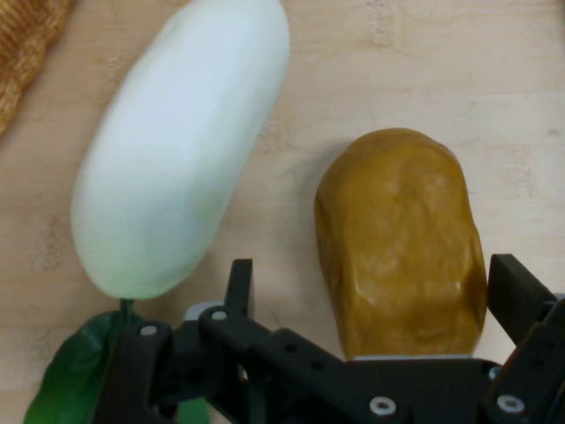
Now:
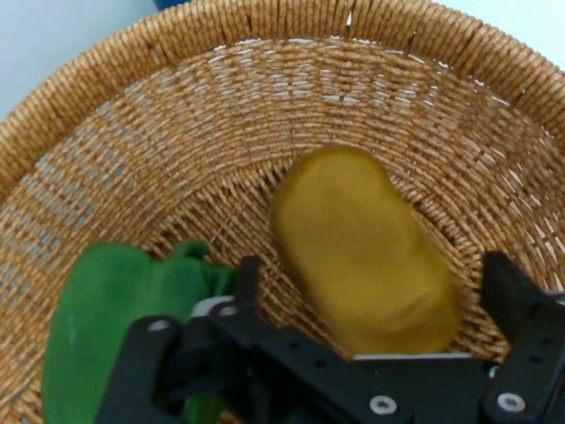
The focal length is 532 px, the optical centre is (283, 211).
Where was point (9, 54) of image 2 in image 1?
out of view
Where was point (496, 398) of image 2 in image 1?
on the gripper
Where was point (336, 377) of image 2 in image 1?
on the gripper
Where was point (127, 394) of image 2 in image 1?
on the gripper
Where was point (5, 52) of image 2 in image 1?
out of view
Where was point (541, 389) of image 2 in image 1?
on the gripper
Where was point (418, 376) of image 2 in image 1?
on the gripper
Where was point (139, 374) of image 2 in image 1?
on the gripper
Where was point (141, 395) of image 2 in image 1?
on the gripper
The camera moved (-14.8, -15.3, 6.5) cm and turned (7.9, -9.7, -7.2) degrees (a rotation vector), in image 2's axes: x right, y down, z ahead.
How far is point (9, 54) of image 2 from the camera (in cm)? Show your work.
In image 1: out of view, so can't triangulate
Depth ≈ 39.9 cm
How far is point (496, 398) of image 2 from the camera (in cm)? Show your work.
In image 1: it moves with the camera, so can't triangulate
Depth ≈ 9.6 cm
